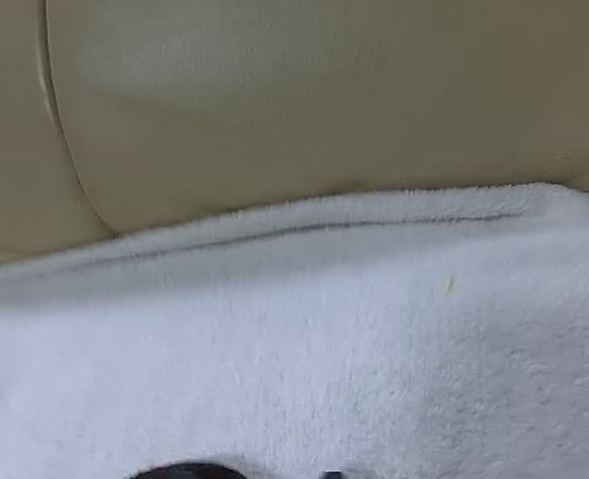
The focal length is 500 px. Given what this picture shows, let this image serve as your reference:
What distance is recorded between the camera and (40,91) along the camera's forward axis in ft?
0.686

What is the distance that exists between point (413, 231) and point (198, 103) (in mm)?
101

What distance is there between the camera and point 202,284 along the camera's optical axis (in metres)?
0.196

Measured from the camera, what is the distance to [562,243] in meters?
0.174

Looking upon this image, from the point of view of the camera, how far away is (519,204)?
193 mm

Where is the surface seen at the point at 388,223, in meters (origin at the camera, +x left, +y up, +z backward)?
(-0.038, 0.007, -0.202)

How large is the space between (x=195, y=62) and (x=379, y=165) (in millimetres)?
86

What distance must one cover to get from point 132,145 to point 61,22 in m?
0.074

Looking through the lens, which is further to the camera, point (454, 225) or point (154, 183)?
point (154, 183)

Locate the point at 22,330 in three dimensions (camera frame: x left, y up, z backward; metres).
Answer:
(0.124, -0.037, -0.202)

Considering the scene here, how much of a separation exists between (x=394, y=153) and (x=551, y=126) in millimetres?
70

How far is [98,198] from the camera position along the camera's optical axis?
0.219 m

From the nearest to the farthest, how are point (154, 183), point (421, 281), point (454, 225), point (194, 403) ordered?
1. point (194, 403)
2. point (421, 281)
3. point (454, 225)
4. point (154, 183)

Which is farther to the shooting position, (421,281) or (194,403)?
(421,281)

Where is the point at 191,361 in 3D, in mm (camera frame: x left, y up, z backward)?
(35, -41, -164)

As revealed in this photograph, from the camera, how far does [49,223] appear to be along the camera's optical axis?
228 mm

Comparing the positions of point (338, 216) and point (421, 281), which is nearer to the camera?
point (421, 281)

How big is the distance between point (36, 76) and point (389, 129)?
16.2cm

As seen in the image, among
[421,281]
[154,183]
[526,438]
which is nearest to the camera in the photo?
[526,438]

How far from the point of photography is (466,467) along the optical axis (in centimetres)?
11.6

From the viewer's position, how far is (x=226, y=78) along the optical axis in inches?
7.78

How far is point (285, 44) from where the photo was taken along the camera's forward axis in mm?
192

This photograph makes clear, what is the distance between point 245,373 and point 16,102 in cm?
17.6
